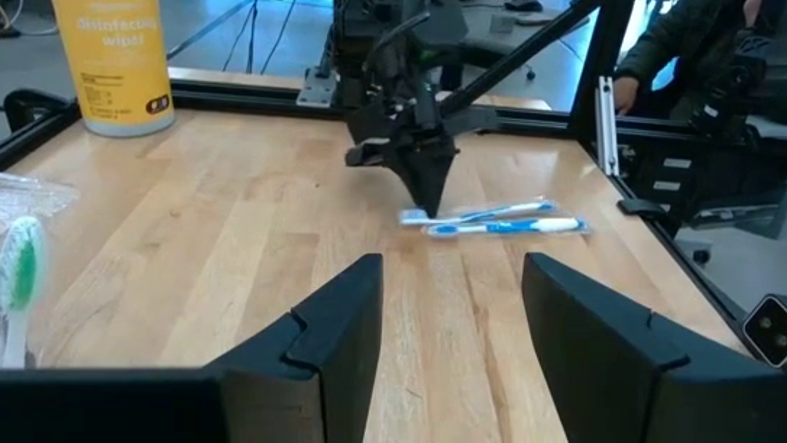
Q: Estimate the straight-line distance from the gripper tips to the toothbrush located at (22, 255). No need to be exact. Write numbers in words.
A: thirteen centimetres
